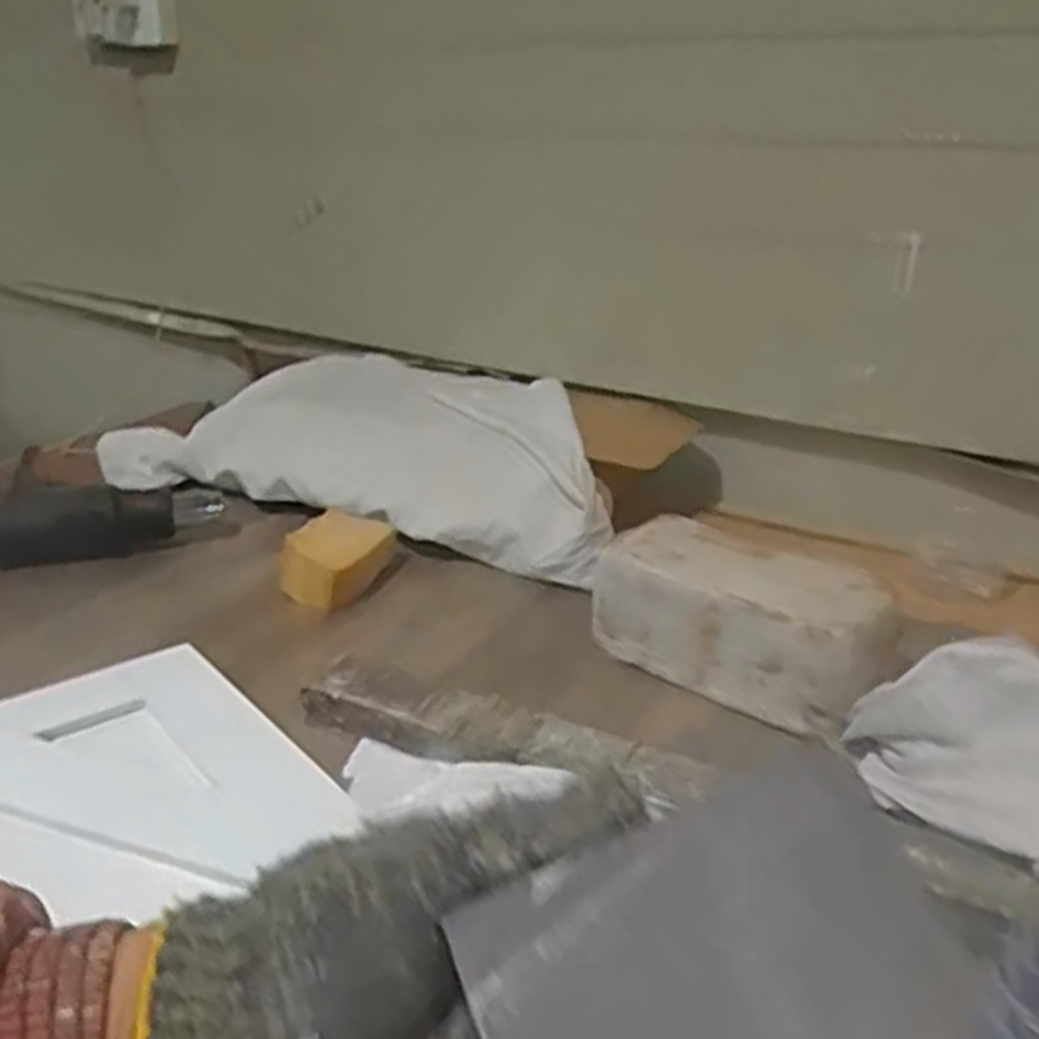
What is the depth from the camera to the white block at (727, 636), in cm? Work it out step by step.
Edge pixels: (592, 581), (893, 669)
True size parallel to the image plane ≈ 25.5 cm
Size in the image = sqrt((893 - 592)^2 + (669 - 581)^2) = 314 px
Focal length ≈ 1050 px
Distance from the camera = focal length * true size / size in the image = 1050 * 25.5 / 314 = 85.3 cm
